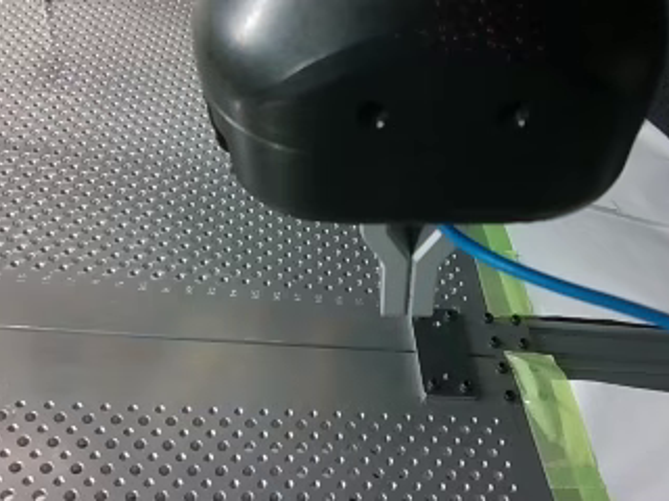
<question>Tell me whether the spot at pixel (120, 193) is closer to the camera than the spot at pixel (147, 88).</question>
<answer>Yep</answer>
<question>Distance of the spot at pixel (483, 458) from the lens? Tell me briefly.</question>
<answer>Somewhere near 20.3 inches.</answer>
<question>Can you tell me which is farther away, the spot at pixel (93, 38) or the spot at pixel (567, 360)? Answer in a sentence.</question>
<answer>I think the spot at pixel (93, 38).</answer>
<question>Is the spot at pixel (111, 383) at less than 43 inches from the camera?</question>
<answer>Yep</answer>
